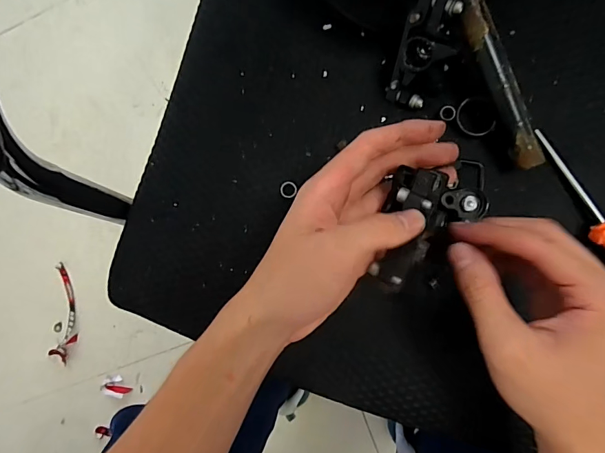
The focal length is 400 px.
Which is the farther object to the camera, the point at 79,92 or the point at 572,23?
the point at 79,92

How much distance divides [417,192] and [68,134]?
2.965 feet

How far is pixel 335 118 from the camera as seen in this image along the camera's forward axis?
34.1cm

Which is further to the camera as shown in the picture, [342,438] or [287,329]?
[342,438]

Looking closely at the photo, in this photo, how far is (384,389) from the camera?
32.8 centimetres

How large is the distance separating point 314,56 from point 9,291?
933 millimetres

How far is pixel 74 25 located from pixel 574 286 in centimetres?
104.7

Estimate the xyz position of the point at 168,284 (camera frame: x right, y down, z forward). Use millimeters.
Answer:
(-120, 52, 358)

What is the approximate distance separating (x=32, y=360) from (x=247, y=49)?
0.893 m

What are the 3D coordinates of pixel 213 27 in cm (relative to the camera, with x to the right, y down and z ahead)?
(-8.1, -18.0, 35.6)

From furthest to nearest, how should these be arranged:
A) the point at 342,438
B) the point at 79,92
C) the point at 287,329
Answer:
the point at 79,92
the point at 342,438
the point at 287,329

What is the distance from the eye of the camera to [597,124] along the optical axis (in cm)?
31.3

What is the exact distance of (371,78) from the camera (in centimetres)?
34.0

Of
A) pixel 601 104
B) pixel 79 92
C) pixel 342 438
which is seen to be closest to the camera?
pixel 601 104

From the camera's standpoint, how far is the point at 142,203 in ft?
1.194

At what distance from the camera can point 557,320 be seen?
0.209 m

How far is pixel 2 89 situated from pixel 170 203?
2.525 ft

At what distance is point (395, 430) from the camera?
2.277 feet

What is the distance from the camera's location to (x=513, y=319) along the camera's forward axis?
0.212 metres

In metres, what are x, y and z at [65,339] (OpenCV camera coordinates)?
(-0.509, 0.241, 0.858)

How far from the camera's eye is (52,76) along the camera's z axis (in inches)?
34.68

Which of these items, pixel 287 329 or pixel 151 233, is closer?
pixel 287 329

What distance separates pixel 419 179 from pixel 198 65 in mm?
242
